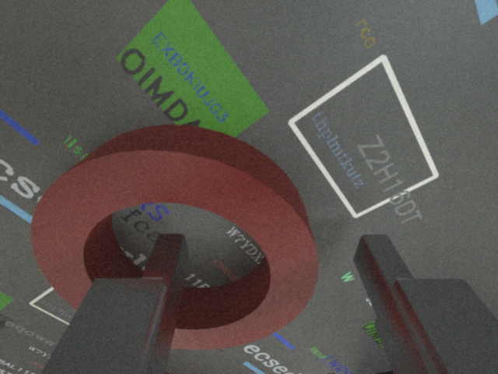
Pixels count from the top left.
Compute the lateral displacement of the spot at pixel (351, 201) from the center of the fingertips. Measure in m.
Right 0.035 m

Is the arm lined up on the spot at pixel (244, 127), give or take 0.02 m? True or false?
False

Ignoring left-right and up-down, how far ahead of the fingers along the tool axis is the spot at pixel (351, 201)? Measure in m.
0.015 m

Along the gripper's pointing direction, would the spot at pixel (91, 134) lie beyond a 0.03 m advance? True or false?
False

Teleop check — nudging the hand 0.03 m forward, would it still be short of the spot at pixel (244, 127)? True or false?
False

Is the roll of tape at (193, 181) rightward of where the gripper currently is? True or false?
False

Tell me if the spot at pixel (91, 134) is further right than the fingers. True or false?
False

